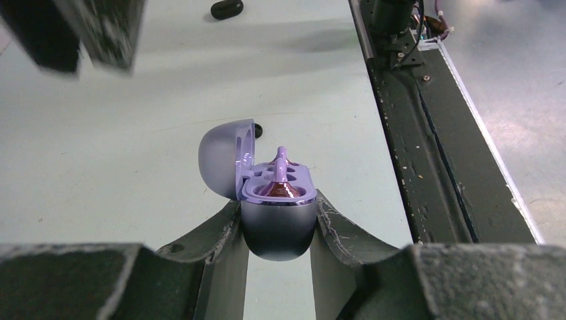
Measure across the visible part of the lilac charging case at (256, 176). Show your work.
Real size ~ 5.5 cm
Edges: (222, 125), (306, 249)
Apparent size = sqrt((306 - 222)**2 + (249 - 125)**2) = 150 px
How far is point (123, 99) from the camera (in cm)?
47.4
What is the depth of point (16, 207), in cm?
37.7
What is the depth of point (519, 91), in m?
0.411
